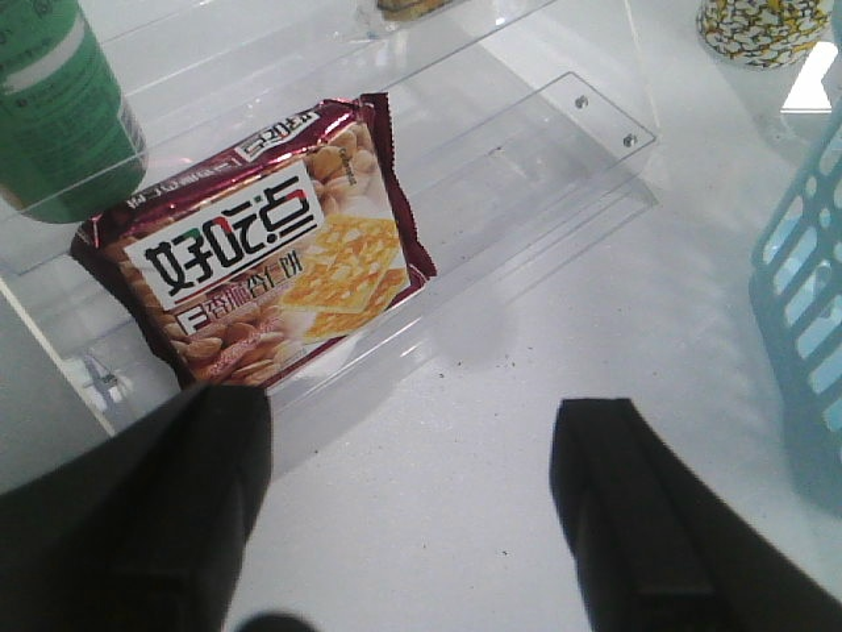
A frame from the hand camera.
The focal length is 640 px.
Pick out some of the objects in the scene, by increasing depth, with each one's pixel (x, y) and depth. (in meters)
1. green can: [73, 146], 0.256 m
2. red snack packet: [247, 263], 0.283 m
3. teal plastic basket: [796, 281], 0.333 m
4. clear plastic tray: [512, 117], 0.464 m

